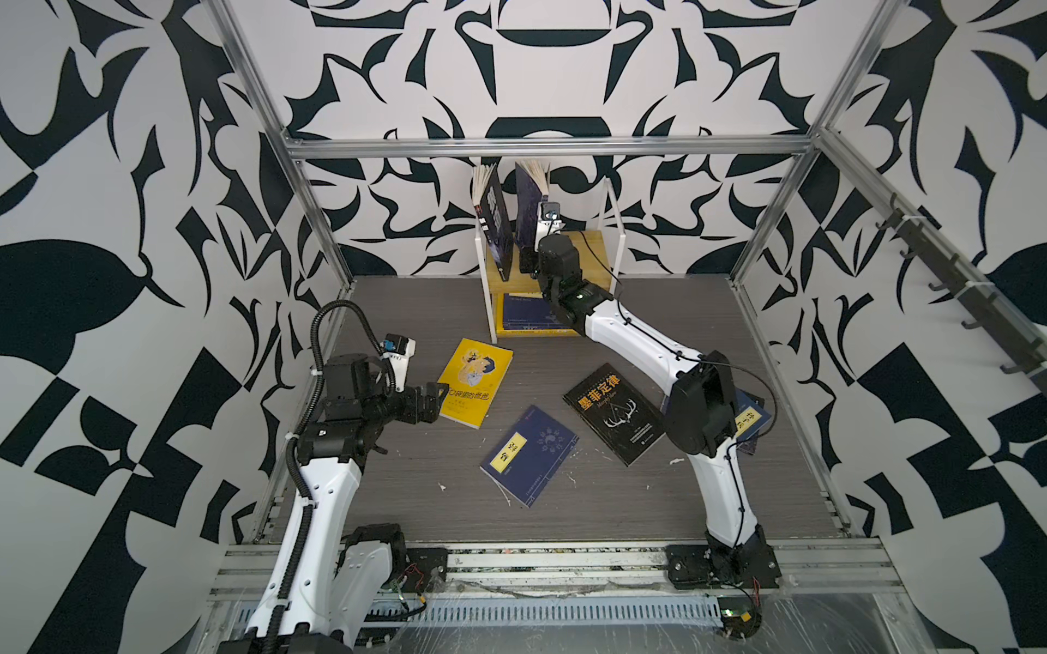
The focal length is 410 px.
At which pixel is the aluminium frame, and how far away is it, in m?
(822, 145), 0.907 m
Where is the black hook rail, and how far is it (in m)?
(921, 244), 0.664 m
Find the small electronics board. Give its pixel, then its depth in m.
(741, 618), 0.714 m
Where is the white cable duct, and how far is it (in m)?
(665, 611), 0.716 m
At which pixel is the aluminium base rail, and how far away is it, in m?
(844, 568), 0.774 m
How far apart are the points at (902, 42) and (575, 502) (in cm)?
105.4
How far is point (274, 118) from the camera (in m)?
0.899
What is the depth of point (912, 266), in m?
0.732
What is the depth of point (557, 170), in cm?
101.6
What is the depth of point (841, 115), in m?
0.893
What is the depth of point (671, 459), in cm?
88.7
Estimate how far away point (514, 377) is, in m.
1.021
